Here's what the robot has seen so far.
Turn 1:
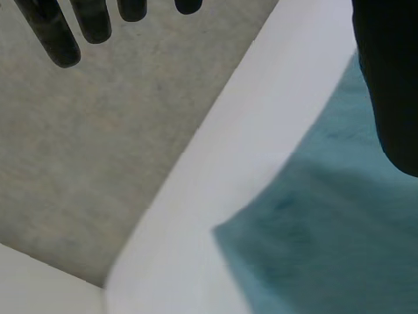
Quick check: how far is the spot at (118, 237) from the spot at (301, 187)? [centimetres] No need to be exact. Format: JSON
{"estimate_cm": 40}
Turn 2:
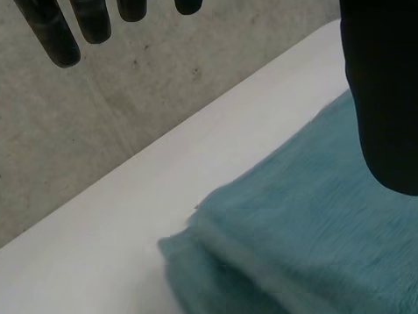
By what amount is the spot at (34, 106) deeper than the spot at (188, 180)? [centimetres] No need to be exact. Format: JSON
{"estimate_cm": 10}
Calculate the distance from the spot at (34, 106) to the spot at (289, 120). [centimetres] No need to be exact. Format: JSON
{"estimate_cm": 42}
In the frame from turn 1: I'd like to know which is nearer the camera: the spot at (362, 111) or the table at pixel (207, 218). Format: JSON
{"estimate": "spot at (362, 111)"}
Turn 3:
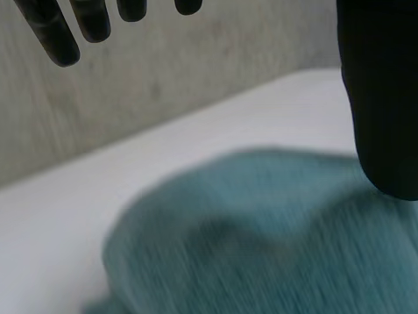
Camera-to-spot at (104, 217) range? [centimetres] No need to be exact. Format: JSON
{"estimate_cm": 40}
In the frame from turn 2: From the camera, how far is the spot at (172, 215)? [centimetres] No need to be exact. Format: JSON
{"estimate_cm": 41}
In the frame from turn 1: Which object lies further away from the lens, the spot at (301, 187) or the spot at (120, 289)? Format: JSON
{"estimate": "spot at (120, 289)"}
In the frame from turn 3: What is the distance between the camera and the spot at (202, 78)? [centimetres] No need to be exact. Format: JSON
{"estimate_cm": 74}
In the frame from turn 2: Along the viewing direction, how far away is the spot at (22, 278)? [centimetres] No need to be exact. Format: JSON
{"estimate_cm": 43}
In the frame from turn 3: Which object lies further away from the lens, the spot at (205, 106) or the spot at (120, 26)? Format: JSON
{"estimate": "spot at (205, 106)"}
